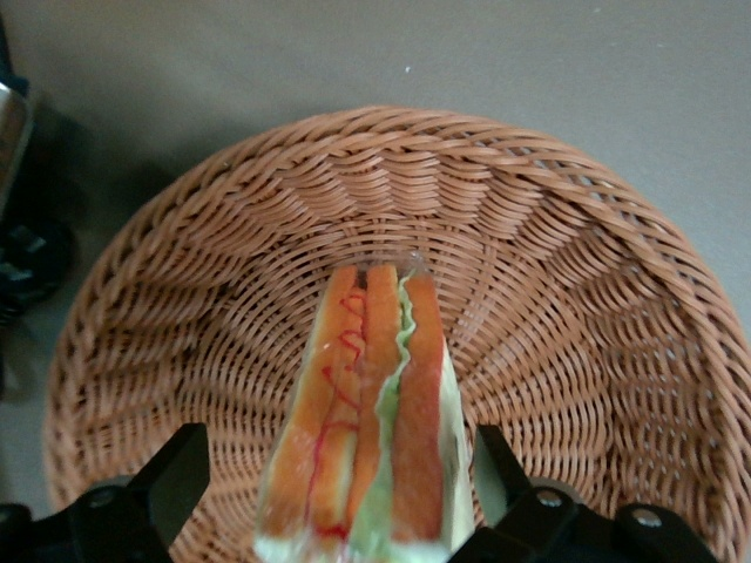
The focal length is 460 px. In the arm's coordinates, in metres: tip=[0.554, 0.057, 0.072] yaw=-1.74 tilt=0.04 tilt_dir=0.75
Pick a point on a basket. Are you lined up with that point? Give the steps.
Basket: pixel (562, 292)
Where the gripper would land: (345, 433)
Error right in the image ≈ 0.095 m
Error up in the image ≈ 0.043 m
Image right, in the arm's axes = (cos(yaw), sin(yaw)) = (cos(-1.74), sin(-1.74)) = (-0.168, -0.986)
Image up, in the arm's axes = (-sin(yaw), cos(yaw)) = (0.986, -0.168)
Move = error right · image right + error up · image up = 0.095 · (-0.168, -0.986) + 0.043 · (0.986, -0.168) = (0.026, -0.101) m
Goal = tip + move = (0.554, 0.057) + (0.026, -0.101) = (0.580, -0.044) m
Distance to move = √(0.026² + (-0.101)²) = 0.104 m
Lined up (within 0.02 m)? 0.104 ≥ 0.02, so no
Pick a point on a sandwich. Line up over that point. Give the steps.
Sandwich: pixel (376, 399)
Where the gripper would land: (345, 433)
Error right in the image ≈ 0.012 m
Error up in the image ≈ 0.023 m
Image right, in the arm's axes = (cos(yaw), sin(yaw)) = (cos(-1.74), sin(-1.74)) = (-0.168, -0.986)
Image up, in the arm's axes = (-sin(yaw), cos(yaw)) = (0.986, -0.168)
Move = error right · image right + error up · image up = 0.012 · (-0.168, -0.986) + 0.023 · (0.986, -0.168) = (0.021, -0.016) m
Goal = tip + move = (0.554, 0.057) + (0.021, -0.016) = (0.575, 0.041) m
Distance to move = √(0.021² + (-0.016)²) = 0.026 m
Already lined up (within 0.02 m)? 0.026 ≥ 0.02, so no
